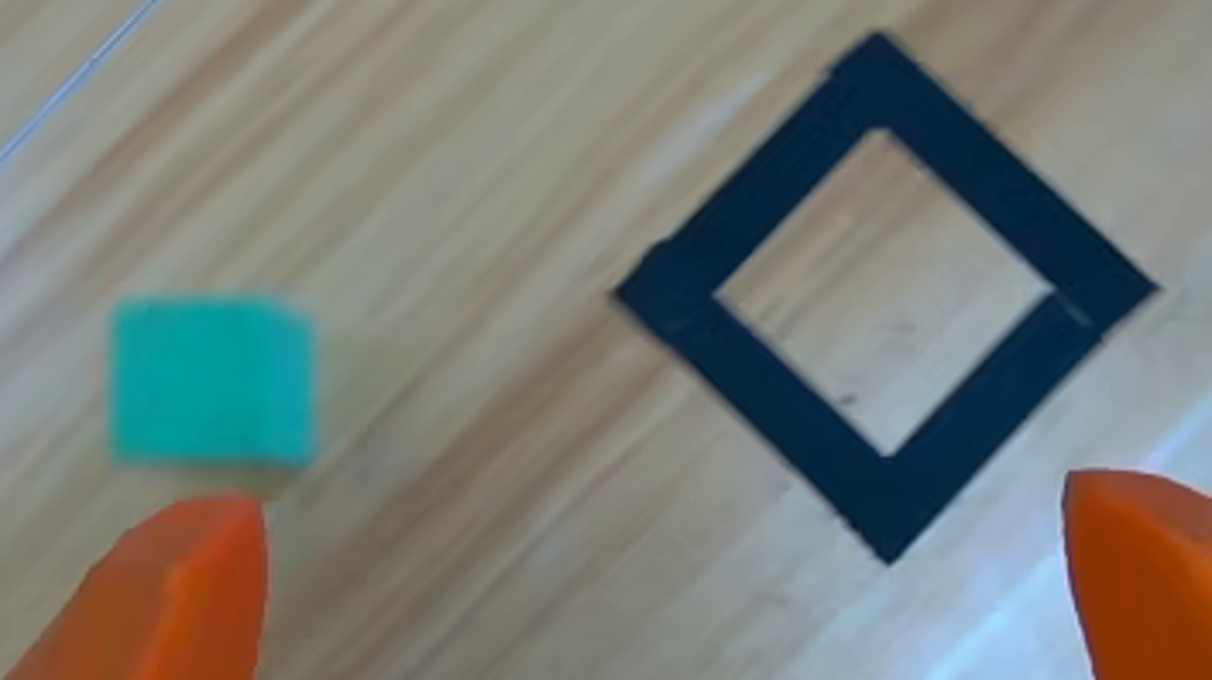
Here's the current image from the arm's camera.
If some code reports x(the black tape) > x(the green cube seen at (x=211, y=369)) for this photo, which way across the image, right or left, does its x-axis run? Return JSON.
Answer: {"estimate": "right"}
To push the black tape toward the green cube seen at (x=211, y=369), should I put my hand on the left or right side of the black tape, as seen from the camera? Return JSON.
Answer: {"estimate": "right"}
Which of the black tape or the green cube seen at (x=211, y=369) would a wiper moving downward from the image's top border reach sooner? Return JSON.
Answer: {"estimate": "the black tape"}
